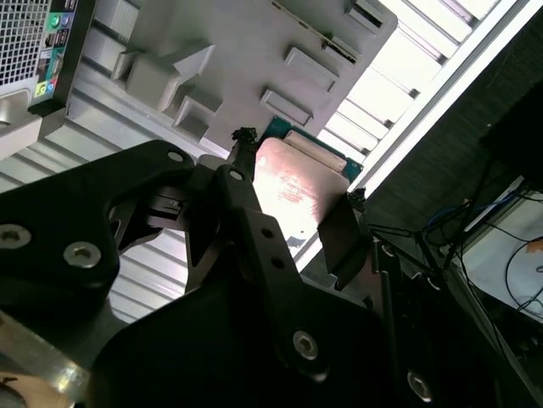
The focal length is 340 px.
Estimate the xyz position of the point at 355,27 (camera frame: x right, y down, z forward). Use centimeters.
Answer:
(8.2, -16.7, 32.1)

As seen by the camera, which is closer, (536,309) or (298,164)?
(298,164)

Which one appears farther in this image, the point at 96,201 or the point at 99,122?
the point at 99,122

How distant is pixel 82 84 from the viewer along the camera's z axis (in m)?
0.371

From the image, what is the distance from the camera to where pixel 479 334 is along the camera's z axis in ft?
0.309

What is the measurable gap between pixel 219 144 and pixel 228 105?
0.047m

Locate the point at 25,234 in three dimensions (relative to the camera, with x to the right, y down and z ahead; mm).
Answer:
(-45, 6, 61)

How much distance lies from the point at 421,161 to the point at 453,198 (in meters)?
0.222

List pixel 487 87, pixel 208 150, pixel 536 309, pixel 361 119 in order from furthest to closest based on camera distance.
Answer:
pixel 536 309
pixel 487 87
pixel 208 150
pixel 361 119

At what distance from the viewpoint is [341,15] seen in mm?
316

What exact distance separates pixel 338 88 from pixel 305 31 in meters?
0.064

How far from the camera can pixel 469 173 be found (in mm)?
1295

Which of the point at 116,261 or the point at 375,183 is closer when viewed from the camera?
the point at 116,261

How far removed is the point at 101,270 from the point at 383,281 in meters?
0.073

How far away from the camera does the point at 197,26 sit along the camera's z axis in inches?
12.94

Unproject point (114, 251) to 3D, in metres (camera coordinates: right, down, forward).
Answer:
(-0.031, 0.010, 0.068)

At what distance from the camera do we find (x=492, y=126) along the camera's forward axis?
3.940ft

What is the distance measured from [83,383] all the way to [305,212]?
0.109 m

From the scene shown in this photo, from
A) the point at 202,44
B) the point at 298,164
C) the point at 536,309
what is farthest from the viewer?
the point at 536,309

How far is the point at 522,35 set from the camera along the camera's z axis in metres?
1.050

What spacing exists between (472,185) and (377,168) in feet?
3.726

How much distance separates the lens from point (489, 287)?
1395 millimetres

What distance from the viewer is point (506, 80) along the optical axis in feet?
3.672
